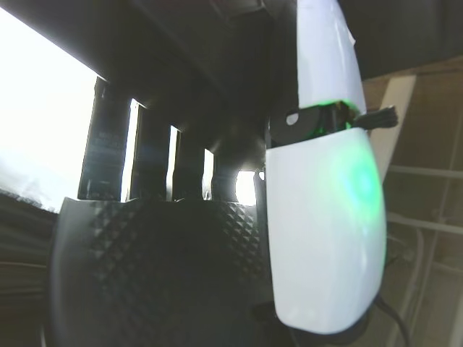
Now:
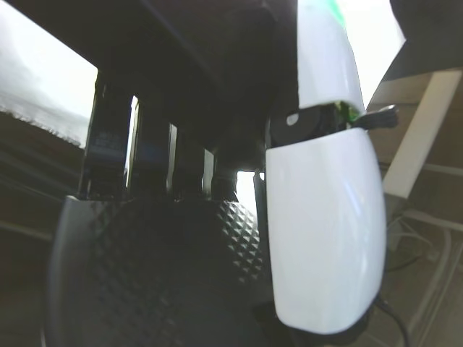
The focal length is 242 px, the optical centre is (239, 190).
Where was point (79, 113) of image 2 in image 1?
out of view
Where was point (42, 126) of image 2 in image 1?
out of view
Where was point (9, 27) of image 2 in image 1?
out of view
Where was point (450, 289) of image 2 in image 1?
[428, 288]
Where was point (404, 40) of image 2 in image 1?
[354, 41]
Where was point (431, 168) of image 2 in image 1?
[396, 170]
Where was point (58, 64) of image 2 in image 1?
out of view
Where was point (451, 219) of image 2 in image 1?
[421, 218]
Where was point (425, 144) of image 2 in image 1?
[388, 146]
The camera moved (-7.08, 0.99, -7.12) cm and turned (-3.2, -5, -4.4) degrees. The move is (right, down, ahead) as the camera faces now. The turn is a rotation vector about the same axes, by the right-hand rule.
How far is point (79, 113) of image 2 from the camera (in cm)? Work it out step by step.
In image 1: out of view, so can't triangulate
Estimated depth ~ 34.3 cm
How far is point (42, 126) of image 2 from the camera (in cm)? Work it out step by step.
In image 1: out of view, so can't triangulate
Estimated depth ~ 32.8 cm
